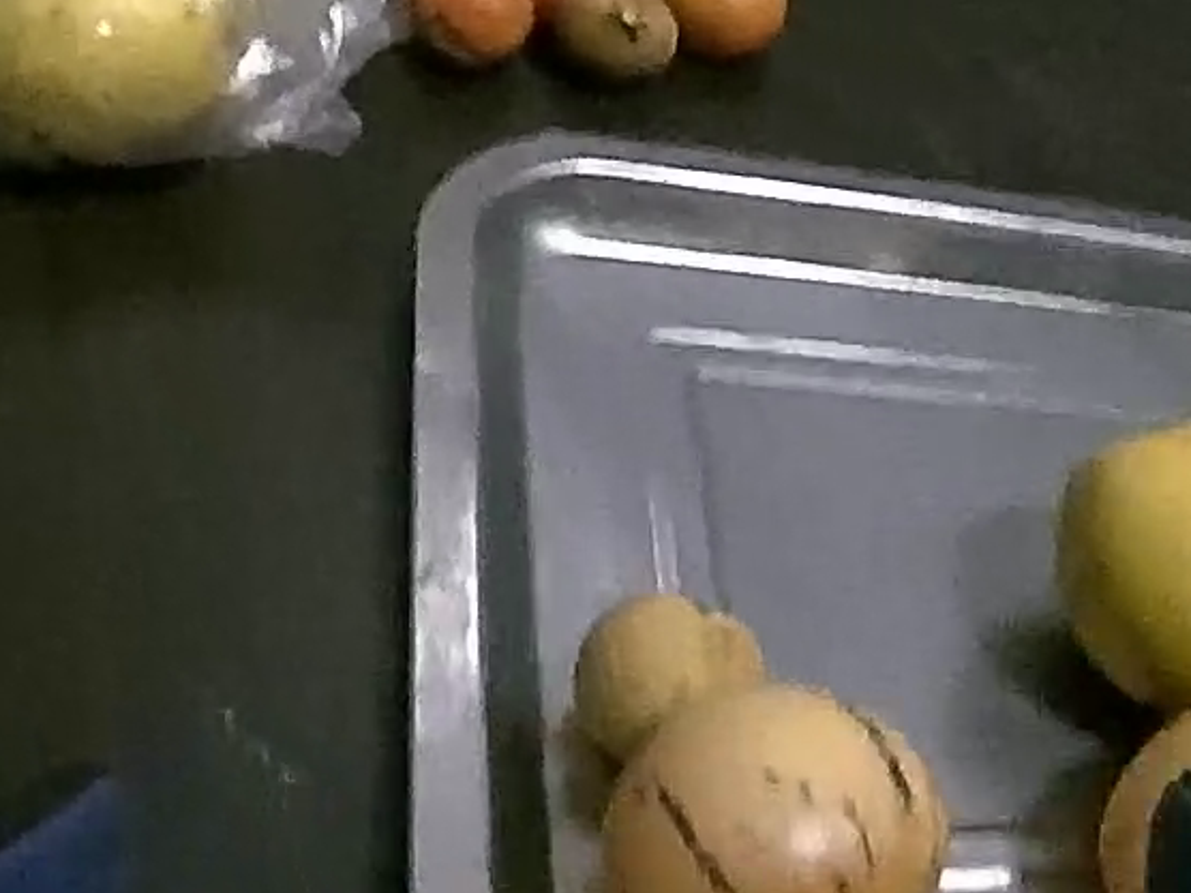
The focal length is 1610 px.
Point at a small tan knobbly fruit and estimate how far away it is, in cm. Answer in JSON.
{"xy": [665, 673], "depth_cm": 23.0}
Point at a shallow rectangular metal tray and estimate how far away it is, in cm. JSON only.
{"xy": [1061, 288], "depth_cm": 35.3}
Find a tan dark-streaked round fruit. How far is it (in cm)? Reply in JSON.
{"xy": [772, 844], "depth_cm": 19.8}
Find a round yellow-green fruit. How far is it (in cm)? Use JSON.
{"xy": [86, 24], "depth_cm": 28.7}
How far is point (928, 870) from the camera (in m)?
0.211
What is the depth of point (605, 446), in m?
0.296
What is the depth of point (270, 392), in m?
0.291
